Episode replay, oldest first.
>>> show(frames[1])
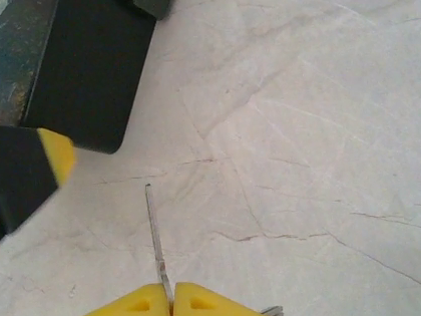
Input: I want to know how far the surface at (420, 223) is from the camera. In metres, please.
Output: 0.190 metres
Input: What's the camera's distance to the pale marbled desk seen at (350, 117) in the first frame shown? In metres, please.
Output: 0.213 metres
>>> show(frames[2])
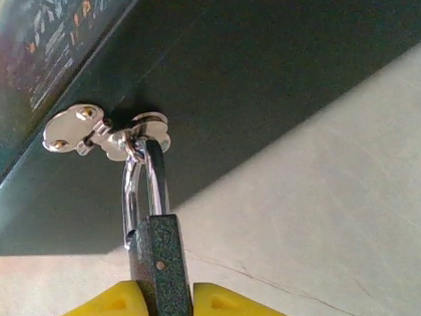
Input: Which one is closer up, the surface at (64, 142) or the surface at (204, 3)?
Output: The surface at (204, 3)
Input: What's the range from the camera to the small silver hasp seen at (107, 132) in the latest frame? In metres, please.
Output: 0.099 metres
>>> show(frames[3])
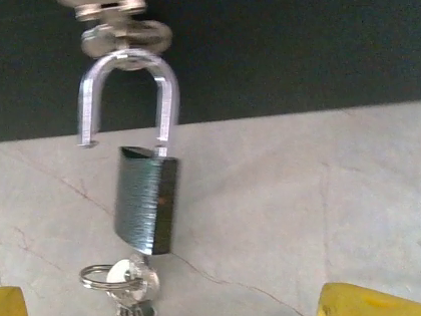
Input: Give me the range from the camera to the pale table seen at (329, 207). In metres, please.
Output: 0.146 metres
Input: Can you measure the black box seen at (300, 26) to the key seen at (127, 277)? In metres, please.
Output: 0.098 metres
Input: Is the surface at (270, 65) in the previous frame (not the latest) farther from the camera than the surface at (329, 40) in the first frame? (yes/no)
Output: No
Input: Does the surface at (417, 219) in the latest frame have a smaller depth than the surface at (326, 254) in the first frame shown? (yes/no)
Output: Yes
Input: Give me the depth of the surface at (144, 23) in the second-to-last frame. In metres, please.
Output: 0.076 metres
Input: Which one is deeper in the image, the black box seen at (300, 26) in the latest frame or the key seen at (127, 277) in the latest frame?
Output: The key
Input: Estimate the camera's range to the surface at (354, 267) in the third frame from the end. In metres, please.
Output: 0.202 metres
